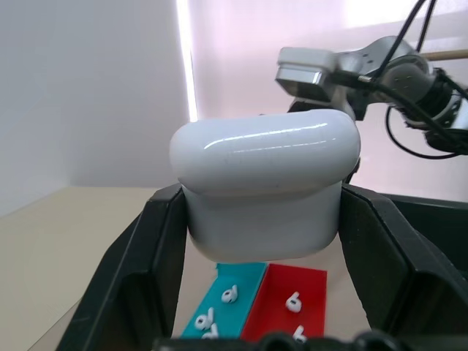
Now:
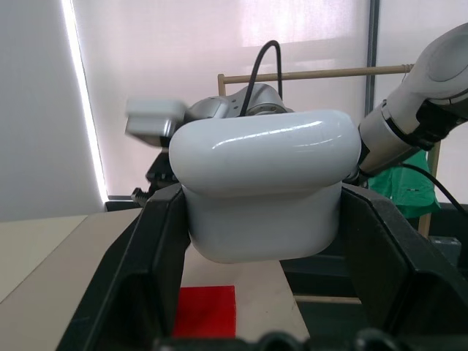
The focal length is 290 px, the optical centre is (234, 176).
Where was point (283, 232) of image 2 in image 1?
moved
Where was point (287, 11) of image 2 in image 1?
out of view
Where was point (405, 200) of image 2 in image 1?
out of view
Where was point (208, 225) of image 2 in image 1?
on the gripper
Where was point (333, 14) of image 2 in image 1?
out of view
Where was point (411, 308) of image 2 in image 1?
on the gripper
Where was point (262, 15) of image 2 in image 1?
out of view
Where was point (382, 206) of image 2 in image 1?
on the gripper
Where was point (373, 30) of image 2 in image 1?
out of view
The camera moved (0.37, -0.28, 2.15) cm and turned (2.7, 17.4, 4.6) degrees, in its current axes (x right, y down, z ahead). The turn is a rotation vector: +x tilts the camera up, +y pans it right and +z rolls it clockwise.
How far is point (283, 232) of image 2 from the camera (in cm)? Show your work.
Match in image 1: it moved, so can't triangulate
Depth ≈ 9.0 cm
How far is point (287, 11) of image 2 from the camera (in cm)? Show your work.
Match in image 1: out of view, so can't triangulate
Depth ≈ 103.6 cm
